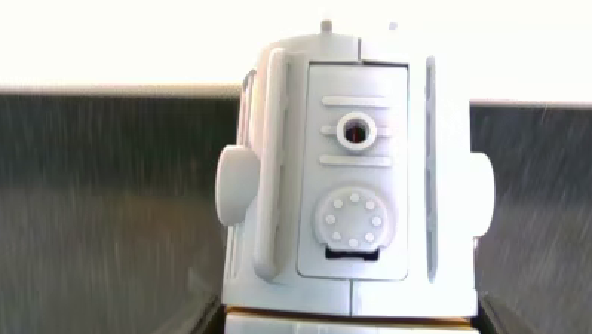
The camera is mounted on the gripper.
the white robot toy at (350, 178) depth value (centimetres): 8.1
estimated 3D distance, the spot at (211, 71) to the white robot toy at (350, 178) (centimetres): 11.4
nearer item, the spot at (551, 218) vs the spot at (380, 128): spot at (380, 128)
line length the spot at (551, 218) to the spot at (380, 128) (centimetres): 20.0
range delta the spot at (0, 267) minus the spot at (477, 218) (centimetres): 17.4
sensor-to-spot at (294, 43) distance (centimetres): 8.8
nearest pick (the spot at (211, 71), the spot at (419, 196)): spot at (419, 196)
